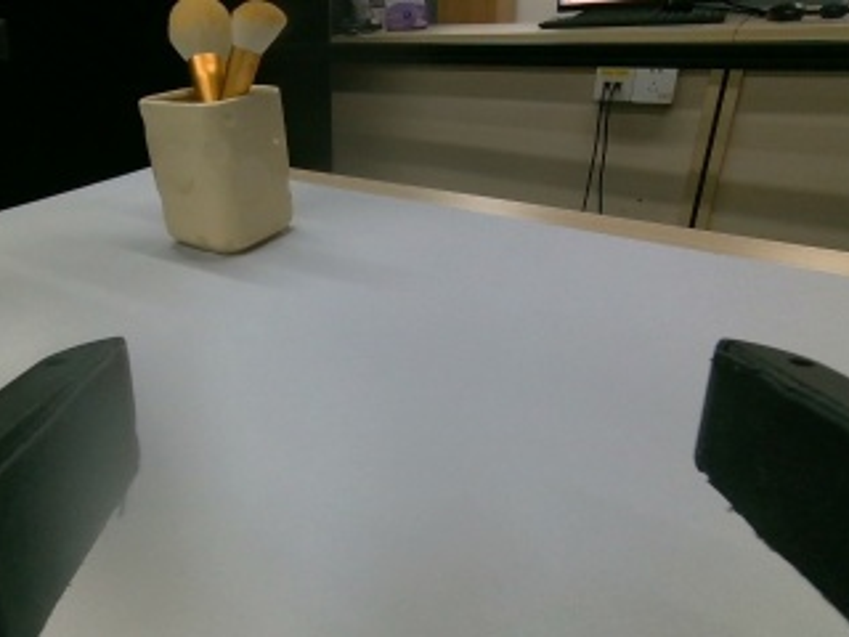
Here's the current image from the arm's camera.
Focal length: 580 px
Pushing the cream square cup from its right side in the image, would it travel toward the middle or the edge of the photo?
the edge

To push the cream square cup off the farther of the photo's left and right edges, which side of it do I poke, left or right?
left

